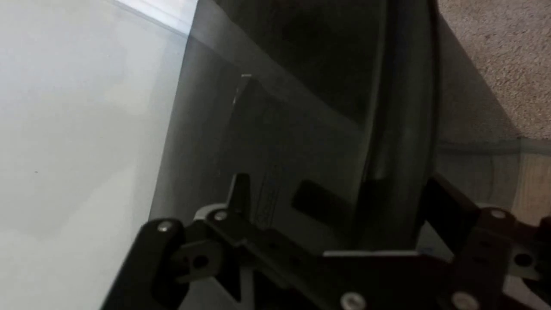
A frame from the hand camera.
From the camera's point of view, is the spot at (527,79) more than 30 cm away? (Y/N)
Y
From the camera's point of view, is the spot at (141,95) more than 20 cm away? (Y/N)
Y
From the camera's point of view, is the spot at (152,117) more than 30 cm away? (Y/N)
Y
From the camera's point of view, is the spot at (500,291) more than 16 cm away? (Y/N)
N
